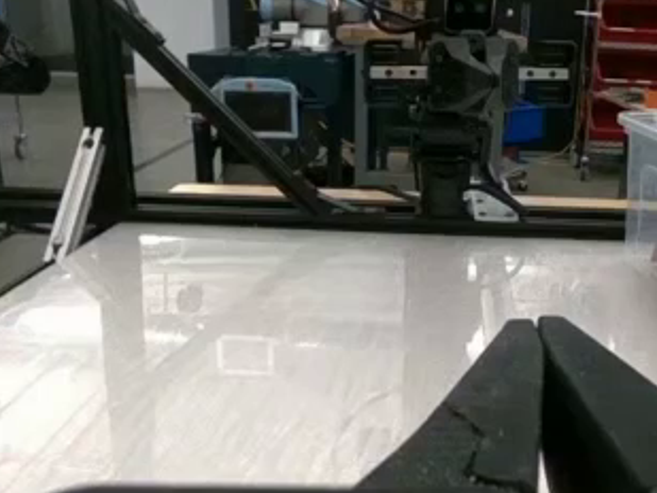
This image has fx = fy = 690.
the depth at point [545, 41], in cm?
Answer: 427.5
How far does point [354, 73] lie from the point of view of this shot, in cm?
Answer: 281.4
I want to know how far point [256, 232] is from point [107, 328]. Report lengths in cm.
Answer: 24.4
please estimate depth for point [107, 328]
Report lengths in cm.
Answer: 55.5
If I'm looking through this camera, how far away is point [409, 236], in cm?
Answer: 74.7
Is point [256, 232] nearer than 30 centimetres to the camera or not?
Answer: no
